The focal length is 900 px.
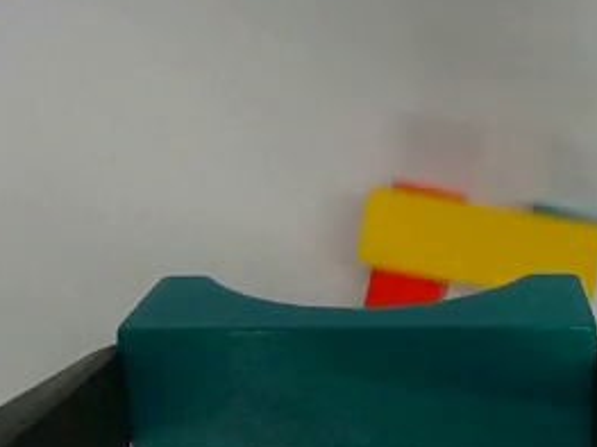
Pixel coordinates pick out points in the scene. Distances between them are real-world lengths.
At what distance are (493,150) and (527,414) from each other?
0.190 metres

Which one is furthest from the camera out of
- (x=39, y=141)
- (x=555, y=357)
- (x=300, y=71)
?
(x=39, y=141)

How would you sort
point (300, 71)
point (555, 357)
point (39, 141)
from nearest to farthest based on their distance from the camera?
point (555, 357) → point (300, 71) → point (39, 141)

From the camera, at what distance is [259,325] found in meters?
0.146

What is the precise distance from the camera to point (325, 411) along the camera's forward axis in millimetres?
145

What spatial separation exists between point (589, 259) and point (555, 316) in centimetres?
13.3

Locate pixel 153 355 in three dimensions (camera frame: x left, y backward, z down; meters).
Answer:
(0.023, -0.147, 0.021)

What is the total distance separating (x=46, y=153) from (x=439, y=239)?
6.85 inches

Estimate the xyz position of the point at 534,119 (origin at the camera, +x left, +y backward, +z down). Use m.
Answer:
(-0.084, -0.313, -0.037)

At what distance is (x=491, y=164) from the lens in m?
0.318

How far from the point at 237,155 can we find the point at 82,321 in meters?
0.093

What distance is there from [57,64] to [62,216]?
0.060m

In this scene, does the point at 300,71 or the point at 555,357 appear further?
the point at 300,71

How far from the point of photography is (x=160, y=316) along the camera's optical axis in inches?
5.97

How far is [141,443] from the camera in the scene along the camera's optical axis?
151mm

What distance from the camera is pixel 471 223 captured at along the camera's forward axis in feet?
0.893

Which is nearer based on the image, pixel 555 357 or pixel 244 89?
pixel 555 357

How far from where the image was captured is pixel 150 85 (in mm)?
354

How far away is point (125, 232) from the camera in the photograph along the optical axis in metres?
0.360

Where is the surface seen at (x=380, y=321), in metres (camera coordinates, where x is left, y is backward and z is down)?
(-0.013, -0.142, 0.016)

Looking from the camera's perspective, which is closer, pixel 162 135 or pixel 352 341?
pixel 352 341

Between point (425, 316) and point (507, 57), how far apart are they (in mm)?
194

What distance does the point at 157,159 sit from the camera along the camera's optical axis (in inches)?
13.98
